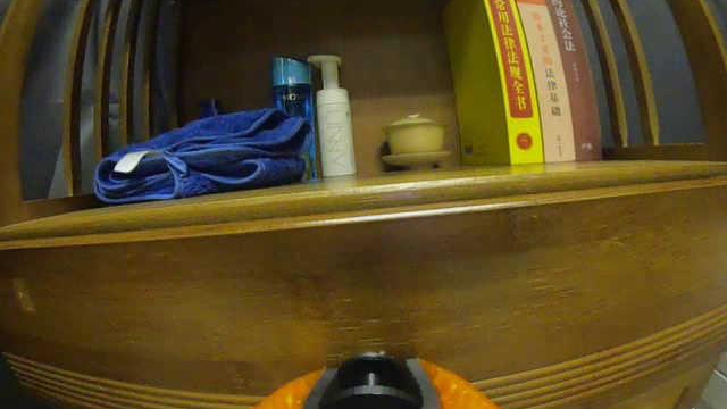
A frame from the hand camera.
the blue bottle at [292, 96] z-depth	45.5 centimeters
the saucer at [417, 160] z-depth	45.6 centimeters
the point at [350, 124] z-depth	50.1 centimeters
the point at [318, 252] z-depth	15.0 centimeters
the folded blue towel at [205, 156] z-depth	26.3 centimeters
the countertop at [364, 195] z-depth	15.6 centimeters
